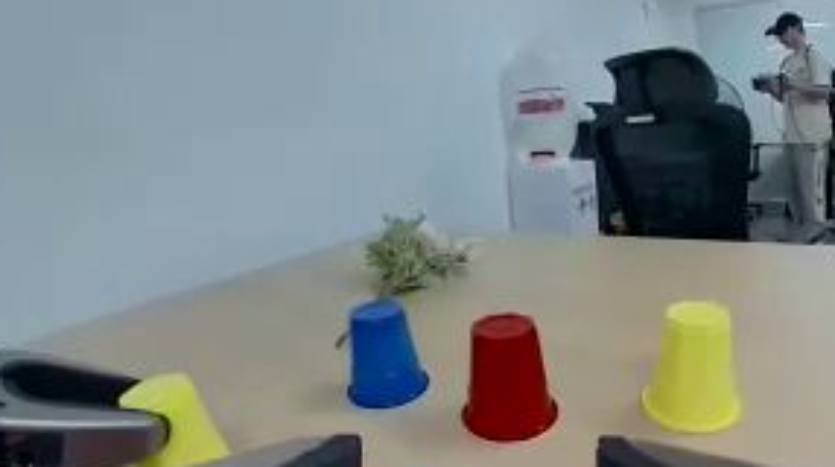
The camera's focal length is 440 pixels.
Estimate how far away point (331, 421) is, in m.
0.332
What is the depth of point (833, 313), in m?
0.407
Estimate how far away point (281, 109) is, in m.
1.024
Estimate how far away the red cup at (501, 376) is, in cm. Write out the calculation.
True size ≈ 5.1 cm
Endpoints: (471, 376), (544, 376)
Size in the image = 544 − 471 = 73 px
Depth = focal length × true size ÷ size in the image = 440 × 5.1 ÷ 73 = 30.7 cm
